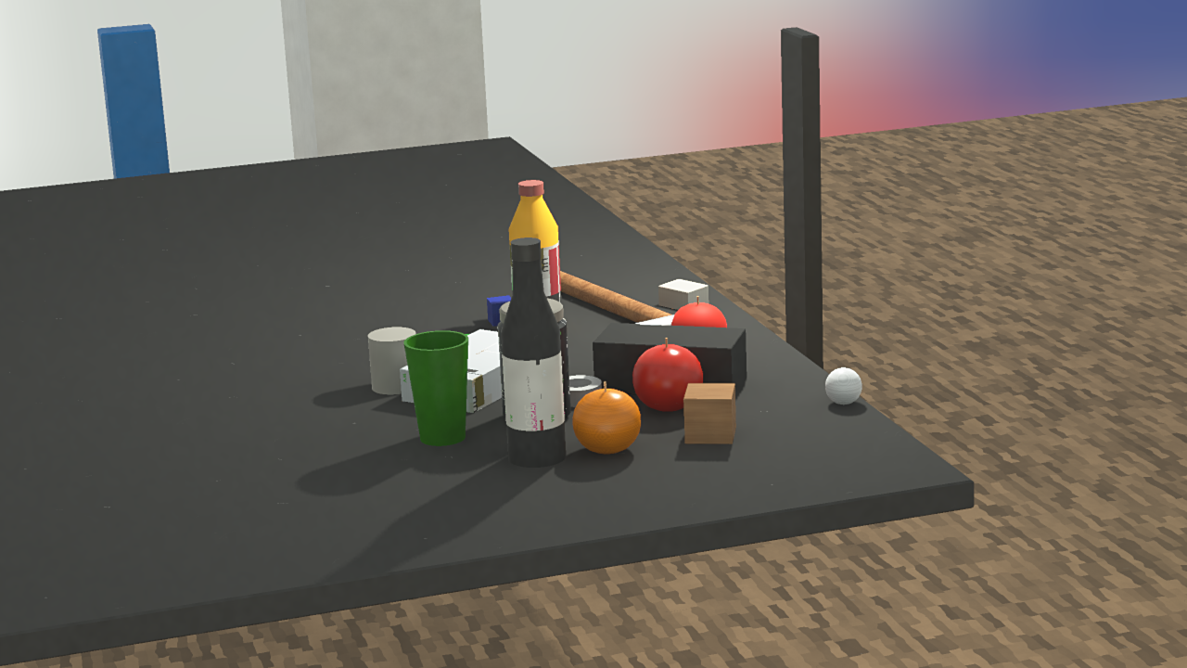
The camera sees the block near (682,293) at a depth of two hundred seventy-three centimetres.
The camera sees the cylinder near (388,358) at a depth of two hundred forty-six centimetres.
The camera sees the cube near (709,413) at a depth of two hundred twenty-six centimetres.
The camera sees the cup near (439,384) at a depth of two hundred twenty-eight centimetres.
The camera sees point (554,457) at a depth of two hundred twenty-three centimetres.
